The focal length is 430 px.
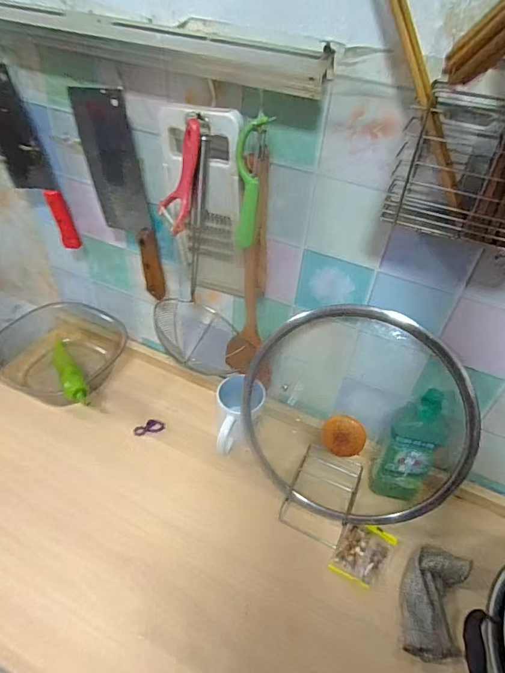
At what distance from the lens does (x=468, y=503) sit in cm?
66.4

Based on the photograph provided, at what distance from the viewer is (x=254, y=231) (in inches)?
20.91

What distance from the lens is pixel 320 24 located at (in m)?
0.41

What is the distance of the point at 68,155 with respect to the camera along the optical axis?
648 mm

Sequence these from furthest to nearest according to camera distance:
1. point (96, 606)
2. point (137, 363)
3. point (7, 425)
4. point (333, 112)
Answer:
point (137, 363) → point (7, 425) → point (96, 606) → point (333, 112)

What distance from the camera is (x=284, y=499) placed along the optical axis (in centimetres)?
66.2

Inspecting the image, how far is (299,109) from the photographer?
1.495 ft

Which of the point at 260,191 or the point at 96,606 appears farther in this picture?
the point at 96,606

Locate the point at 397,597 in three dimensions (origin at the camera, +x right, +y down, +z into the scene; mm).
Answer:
(199, 360, 586)

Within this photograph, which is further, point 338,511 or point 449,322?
point 338,511

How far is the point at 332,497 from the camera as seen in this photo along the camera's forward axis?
2.132ft

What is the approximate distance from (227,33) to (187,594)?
26.67 inches

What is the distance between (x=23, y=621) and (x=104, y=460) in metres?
0.23

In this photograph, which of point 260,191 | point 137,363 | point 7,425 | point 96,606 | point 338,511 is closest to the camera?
point 260,191

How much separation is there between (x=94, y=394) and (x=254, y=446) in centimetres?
31.7

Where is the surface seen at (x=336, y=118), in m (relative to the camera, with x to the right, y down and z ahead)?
(0.089, -0.228, 0.446)

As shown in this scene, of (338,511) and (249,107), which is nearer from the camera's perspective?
(249,107)

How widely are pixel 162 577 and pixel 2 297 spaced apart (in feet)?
2.46

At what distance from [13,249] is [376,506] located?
837 millimetres

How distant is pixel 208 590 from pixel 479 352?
473 mm

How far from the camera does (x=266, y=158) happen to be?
48.5cm

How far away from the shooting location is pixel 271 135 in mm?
485

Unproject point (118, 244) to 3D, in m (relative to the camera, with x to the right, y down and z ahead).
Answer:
(-0.225, -0.154, 0.716)
